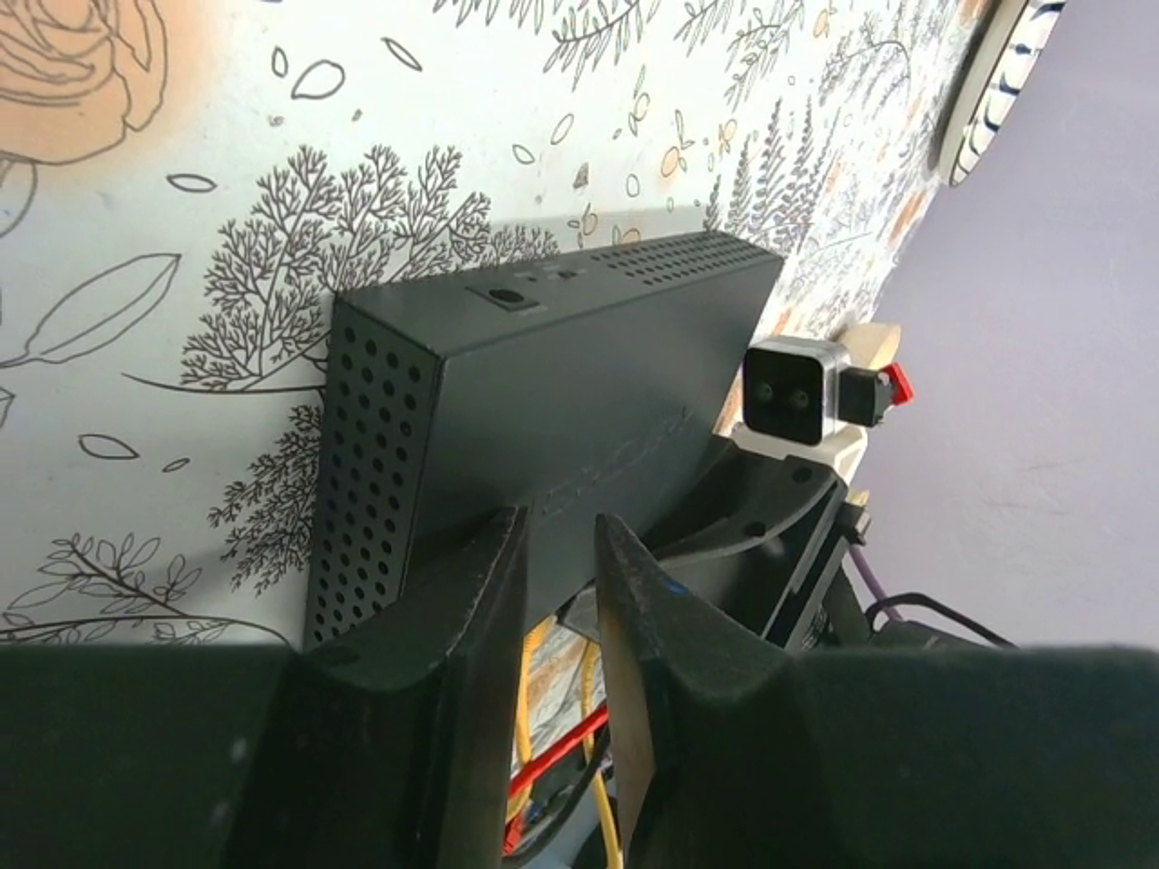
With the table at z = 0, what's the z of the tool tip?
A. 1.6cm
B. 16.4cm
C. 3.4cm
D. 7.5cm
C
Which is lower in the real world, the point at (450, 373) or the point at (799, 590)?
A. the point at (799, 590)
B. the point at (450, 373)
B
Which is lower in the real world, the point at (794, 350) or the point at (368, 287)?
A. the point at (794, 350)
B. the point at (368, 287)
B
